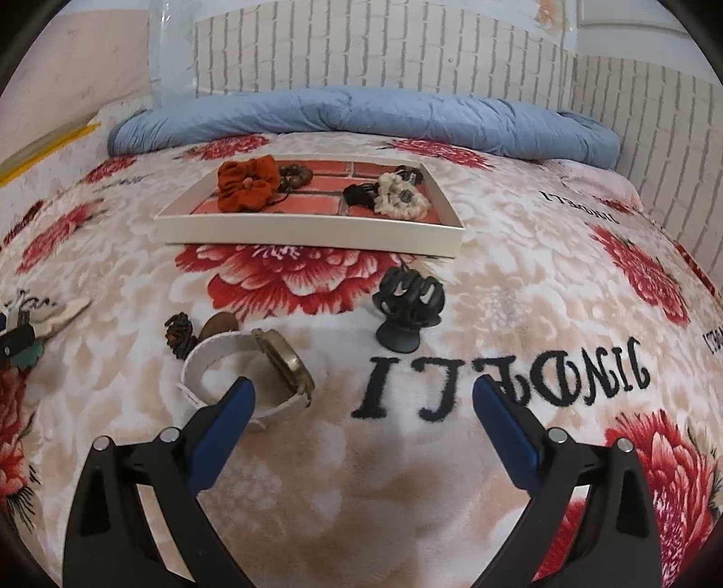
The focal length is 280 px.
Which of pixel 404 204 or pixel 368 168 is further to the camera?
pixel 368 168

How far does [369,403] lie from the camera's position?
5.97 inches

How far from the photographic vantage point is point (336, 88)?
0.735 metres

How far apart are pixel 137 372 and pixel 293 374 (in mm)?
126

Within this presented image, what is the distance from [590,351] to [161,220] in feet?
1.431

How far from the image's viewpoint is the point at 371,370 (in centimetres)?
17.1

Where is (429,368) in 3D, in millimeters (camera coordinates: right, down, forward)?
(43, 47, 173)

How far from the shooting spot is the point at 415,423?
5.58 inches

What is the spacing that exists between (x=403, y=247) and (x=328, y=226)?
74 millimetres

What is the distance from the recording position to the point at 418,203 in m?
0.307

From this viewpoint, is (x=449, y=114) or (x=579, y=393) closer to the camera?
(x=579, y=393)

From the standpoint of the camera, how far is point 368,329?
7.73 inches

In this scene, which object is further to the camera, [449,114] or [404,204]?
[449,114]

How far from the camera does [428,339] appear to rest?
0.633 ft

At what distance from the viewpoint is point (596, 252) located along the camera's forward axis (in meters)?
0.316

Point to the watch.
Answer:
[253, 376]

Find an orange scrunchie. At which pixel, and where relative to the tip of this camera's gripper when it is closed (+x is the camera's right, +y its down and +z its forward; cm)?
(246, 181), offset (-14.4, -17.8, 17.2)

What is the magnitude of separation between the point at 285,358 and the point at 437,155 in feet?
1.963

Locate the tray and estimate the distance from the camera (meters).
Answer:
[312, 233], 0.252 meters

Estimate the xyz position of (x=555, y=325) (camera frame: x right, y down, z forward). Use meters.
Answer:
(0.167, 0.025, 0.199)
